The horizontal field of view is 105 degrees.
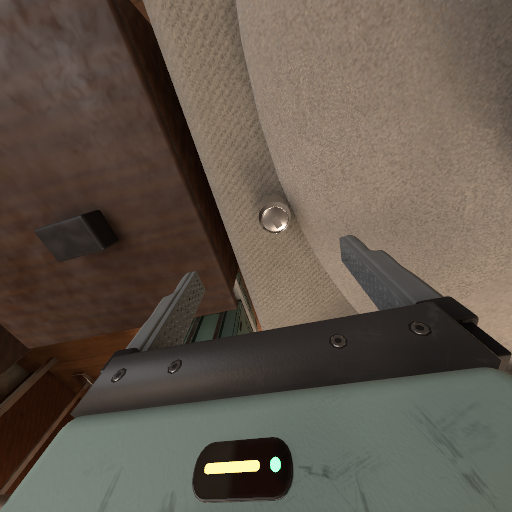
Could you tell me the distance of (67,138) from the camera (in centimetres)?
41.3

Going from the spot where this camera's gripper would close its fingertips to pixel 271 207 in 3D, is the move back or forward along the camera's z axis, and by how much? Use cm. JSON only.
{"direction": "forward", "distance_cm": 22.0}

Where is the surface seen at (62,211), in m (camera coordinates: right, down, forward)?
(-0.483, -0.111, 0.486)

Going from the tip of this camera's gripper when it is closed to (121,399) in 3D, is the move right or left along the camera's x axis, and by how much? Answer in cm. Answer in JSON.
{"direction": "left", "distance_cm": 4.8}

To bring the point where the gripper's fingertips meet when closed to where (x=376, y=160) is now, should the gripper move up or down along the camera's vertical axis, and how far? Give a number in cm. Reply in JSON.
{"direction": "up", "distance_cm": 17.3}

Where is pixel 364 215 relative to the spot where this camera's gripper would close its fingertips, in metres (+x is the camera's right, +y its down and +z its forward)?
(0.206, -0.088, 0.234)

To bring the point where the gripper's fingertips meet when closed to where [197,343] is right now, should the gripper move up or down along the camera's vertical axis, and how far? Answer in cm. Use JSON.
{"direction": "down", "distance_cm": 2.3}

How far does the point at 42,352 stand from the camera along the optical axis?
176.1cm

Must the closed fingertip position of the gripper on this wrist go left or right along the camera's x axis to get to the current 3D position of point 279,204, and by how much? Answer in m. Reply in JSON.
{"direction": "right", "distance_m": 0.037}

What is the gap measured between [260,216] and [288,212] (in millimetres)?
56

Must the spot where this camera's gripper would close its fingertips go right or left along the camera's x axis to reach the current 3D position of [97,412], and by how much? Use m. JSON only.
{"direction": "left", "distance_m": 0.054}

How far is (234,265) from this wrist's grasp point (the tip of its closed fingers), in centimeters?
60.5

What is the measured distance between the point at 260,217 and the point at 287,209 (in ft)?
0.181

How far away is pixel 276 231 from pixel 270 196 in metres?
0.095

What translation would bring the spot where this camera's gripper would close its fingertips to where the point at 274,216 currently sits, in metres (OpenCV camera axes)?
(0.028, -0.085, 0.230)

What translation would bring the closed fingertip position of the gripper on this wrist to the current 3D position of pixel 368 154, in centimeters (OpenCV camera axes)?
(18.5, -18.2, 18.2)

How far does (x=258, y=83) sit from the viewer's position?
0.320 m

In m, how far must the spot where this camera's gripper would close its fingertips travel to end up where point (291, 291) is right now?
0.462

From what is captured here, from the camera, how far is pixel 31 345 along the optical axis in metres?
0.725

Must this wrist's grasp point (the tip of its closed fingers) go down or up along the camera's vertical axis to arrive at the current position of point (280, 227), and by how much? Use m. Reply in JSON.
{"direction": "up", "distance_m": 0.065}
